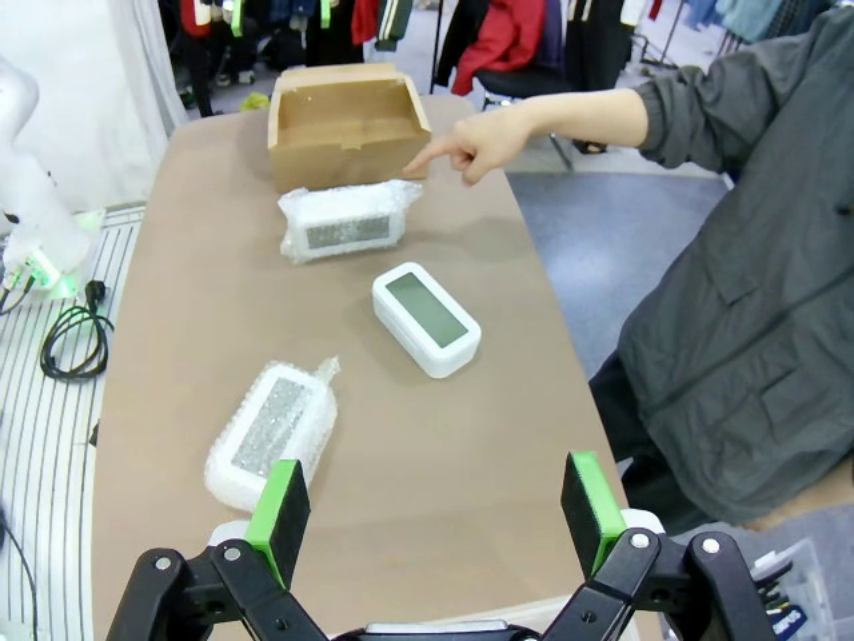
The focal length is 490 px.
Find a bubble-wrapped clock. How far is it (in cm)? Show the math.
Pixel: (342, 221)
Edge pixels: (288, 227), (406, 215)
Size in pixels = √((406 - 288)² + (227 - 215)²) = 119 px
Actual size ≈ 15.3 cm
Distance from the camera = focal length · actual size / size in pixels = 490 · 15.3 / 119 = 63.0 cm
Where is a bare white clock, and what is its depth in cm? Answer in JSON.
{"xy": [426, 315], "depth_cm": 54.8}
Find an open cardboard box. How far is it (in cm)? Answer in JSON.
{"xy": [342, 123], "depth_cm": 82.4}
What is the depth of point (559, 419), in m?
0.537
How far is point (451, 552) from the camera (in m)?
0.450
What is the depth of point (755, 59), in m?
0.408
